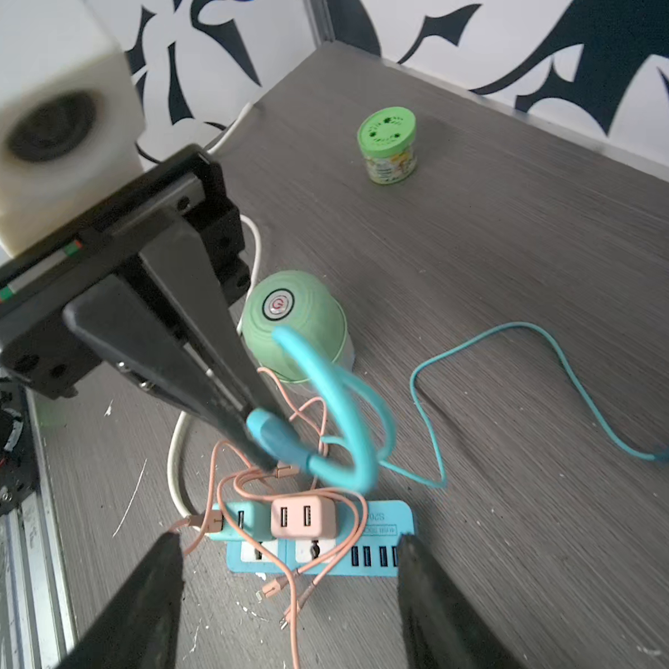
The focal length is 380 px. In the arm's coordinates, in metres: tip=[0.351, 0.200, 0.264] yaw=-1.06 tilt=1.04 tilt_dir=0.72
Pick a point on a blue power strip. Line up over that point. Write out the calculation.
Blue power strip: at (371, 557)
Spot straight below the gripper: (411, 572)
Offset right in the picture ~ -0.024 m
Offset up in the picture ~ 0.008 m
Picture right, in the arm's axes = (cos(yaw), sin(yaw)) = (cos(-1.06), sin(-1.06)) = (0.489, -0.872)
Picture up, in the arm's axes = (-sin(yaw), cos(yaw)) = (0.872, 0.489)
Move = offset right * picture right + offset up * picture up = -0.024 * (0.489, -0.872) + 0.008 * (0.872, 0.489) = (-0.005, 0.025) m
Target = tip + move = (0.351, 0.200) + (-0.005, 0.025) = (0.346, 0.225) m
Distance to move = sqrt((-0.005)**2 + 0.025**2) = 0.025 m
Lined up already (within 0.02 m)? 0.025 >= 0.02, so no
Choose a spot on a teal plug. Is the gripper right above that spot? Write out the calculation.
Teal plug: at (248, 512)
Spot straight below the gripper: (411, 572)
Offset right in the picture ~ -0.106 m
Offset up in the picture ~ 0.034 m
Picture right, in the arm's axes = (cos(yaw), sin(yaw)) = (cos(-1.06), sin(-1.06)) = (0.489, -0.872)
Picture up, in the arm's axes = (-sin(yaw), cos(yaw)) = (0.872, 0.489)
Move = offset right * picture right + offset up * picture up = -0.106 * (0.489, -0.872) + 0.034 * (0.872, 0.489) = (-0.022, 0.109) m
Target = tip + move = (0.351, 0.200) + (-0.022, 0.109) = (0.329, 0.309) m
Distance to move = sqrt((-0.022)**2 + 0.109**2) = 0.111 m
Lined up (within 0.02 m)? 0.111 >= 0.02, so no
